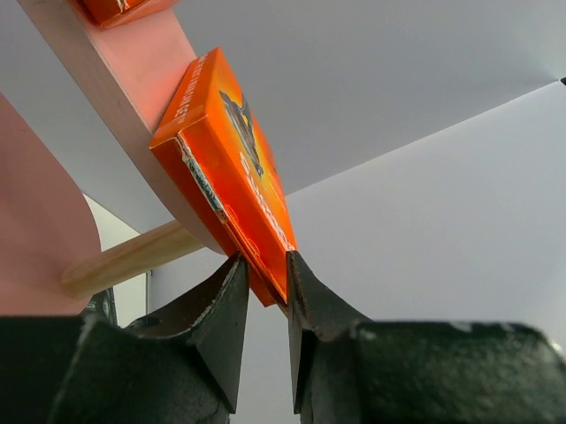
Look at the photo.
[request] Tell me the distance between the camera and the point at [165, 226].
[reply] Around 27.2 centimetres
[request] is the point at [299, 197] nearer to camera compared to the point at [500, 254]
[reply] No
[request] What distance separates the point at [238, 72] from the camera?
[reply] Around 53.9 centimetres
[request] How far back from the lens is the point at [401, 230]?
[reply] Around 64.8 centimetres
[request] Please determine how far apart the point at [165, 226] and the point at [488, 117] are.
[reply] Around 70.9 centimetres
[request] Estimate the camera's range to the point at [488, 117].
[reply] Around 70.8 centimetres
